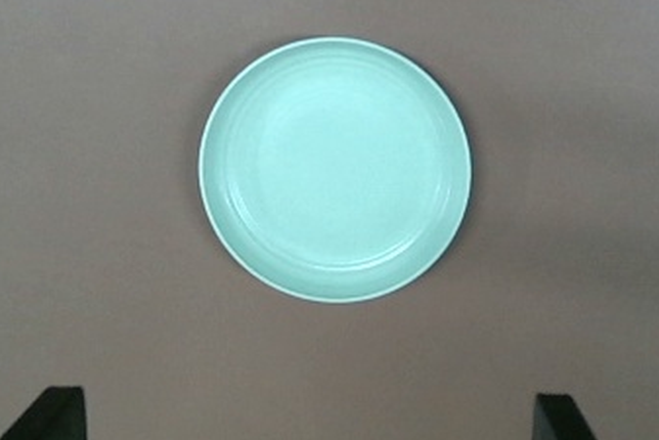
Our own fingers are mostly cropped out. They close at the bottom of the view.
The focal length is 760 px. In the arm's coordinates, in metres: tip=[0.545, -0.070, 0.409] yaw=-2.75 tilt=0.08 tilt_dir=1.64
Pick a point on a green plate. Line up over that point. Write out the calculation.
Green plate: pixel (335, 169)
Spot straight below the gripper: (360, 135)
Error right in the picture ≈ -0.020 m
Error up in the picture ≈ -0.025 m
Picture right, in the arm's axes = (cos(yaw), sin(yaw)) = (cos(-2.75), sin(-2.75)) = (-0.924, -0.382)
Picture up, in the arm's axes = (-sin(yaw), cos(yaw)) = (0.382, -0.924)
Move = error right · picture right + error up · picture up = -0.020 · (-0.924, -0.382) + (-0.025) · (0.382, -0.924) = (0.009, 0.031) m
New position = tip + move = (0.545, -0.070) + (0.009, 0.031) = (0.554, -0.039) m
Distance to move = √(0.009² + 0.031²) = 0.032 m
Lined up before the move (within 0.02 m)? 0.032 ≥ 0.02, so no
